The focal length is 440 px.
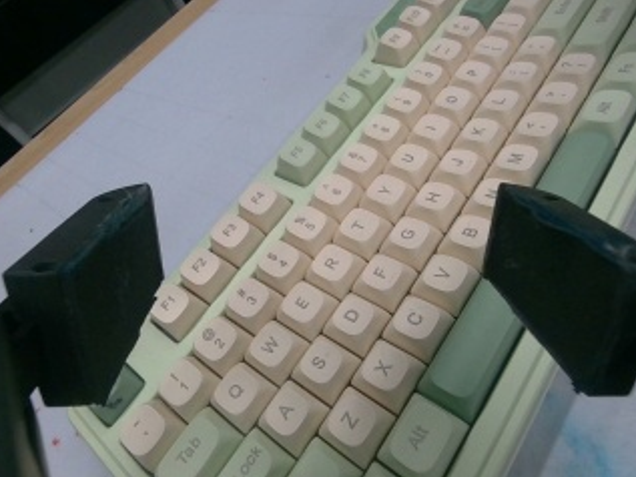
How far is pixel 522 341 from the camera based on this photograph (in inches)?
5.36

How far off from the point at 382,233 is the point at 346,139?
0.06m

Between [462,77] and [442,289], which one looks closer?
[442,289]

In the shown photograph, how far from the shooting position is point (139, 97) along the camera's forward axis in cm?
36.2

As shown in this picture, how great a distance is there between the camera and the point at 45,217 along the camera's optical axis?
0.992 feet

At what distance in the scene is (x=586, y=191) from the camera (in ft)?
0.51

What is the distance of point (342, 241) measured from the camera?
0.17 meters

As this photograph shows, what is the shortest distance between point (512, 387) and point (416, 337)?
0.100ft

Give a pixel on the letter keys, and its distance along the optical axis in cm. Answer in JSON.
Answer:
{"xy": [358, 299], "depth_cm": 15.3}

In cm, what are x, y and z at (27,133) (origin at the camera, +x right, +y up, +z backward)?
(-97.1, 35.1, -140.6)

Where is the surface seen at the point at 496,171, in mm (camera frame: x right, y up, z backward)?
(67, 25, -167)

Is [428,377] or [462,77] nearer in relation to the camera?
[428,377]

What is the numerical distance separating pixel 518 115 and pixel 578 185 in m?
0.04

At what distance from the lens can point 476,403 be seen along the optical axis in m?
0.13

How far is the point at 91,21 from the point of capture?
144.8cm

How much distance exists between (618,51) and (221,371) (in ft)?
0.68

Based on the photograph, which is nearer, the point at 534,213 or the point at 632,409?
the point at 534,213

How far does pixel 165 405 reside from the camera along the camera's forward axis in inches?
5.98
